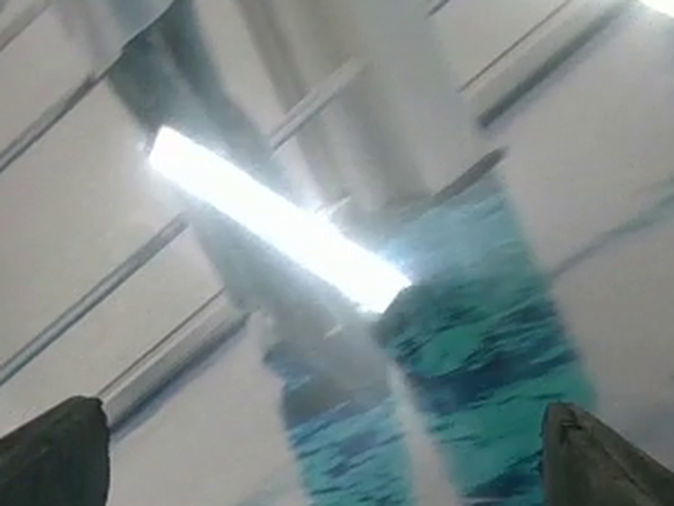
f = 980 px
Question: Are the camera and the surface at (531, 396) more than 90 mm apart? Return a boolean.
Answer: True

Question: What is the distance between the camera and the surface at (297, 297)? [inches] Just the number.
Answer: 7.8

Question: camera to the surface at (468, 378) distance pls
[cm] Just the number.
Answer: 18.3

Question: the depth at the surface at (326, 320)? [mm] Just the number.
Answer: 196

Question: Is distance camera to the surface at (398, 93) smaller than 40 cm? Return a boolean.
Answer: True

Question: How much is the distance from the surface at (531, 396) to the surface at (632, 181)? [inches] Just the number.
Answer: 1.7

